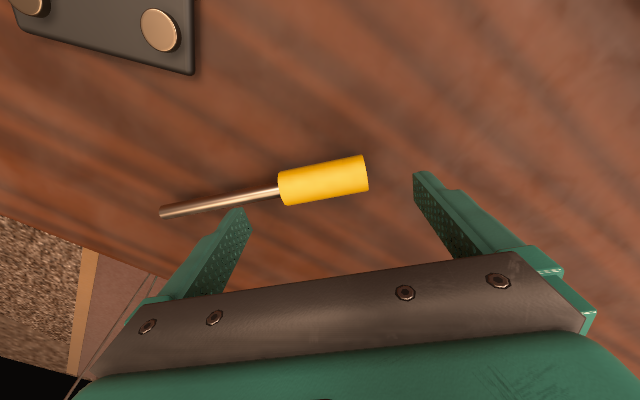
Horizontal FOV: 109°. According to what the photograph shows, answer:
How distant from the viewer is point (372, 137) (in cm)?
16.4

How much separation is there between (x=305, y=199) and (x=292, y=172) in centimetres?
2.1

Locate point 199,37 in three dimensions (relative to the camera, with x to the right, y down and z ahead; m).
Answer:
(-0.072, -0.098, 0.138)

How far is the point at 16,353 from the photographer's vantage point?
183.5 centimetres

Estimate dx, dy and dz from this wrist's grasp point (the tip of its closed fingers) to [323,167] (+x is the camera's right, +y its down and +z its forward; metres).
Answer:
(-0.002, -0.024, 0.004)

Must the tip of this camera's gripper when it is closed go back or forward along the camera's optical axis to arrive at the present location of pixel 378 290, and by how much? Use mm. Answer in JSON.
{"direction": "back", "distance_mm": 95}

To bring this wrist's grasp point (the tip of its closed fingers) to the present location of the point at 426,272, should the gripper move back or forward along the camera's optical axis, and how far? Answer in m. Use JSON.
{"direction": "back", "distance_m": 0.093}

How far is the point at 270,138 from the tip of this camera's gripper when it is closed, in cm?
6.3

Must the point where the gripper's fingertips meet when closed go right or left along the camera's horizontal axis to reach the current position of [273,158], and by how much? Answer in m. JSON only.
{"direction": "left", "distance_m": 0.039}

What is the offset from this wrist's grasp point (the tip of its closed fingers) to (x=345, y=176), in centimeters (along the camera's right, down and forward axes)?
(1.3, -1.8, -0.1)

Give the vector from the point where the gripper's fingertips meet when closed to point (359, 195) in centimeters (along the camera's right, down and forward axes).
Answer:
(2.8, -0.6, 3.3)

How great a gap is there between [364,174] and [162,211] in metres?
0.155

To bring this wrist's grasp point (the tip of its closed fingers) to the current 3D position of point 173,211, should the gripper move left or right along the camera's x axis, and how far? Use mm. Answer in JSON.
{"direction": "left", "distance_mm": 117}

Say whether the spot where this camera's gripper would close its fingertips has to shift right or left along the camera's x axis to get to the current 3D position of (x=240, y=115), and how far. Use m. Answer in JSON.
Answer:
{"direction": "left", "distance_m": 0.059}

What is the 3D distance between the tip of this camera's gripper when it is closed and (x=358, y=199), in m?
0.045

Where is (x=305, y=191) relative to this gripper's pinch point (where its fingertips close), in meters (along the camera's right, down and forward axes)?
(-0.014, -0.008, 0.004)

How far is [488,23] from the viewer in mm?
131

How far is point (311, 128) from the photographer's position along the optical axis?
16.2cm

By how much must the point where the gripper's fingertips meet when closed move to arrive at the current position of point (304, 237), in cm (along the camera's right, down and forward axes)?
(-1.8, 3.2, 5.6)

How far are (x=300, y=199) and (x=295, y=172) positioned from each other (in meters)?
0.019
